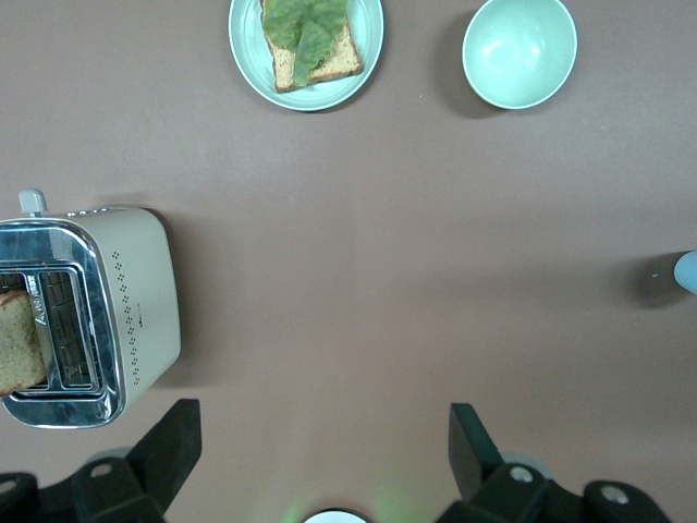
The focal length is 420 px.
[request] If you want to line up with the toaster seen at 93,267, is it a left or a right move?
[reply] left
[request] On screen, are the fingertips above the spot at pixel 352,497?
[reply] yes
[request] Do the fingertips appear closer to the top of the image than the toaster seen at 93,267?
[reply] no
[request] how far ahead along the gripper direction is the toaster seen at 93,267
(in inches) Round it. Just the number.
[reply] 12
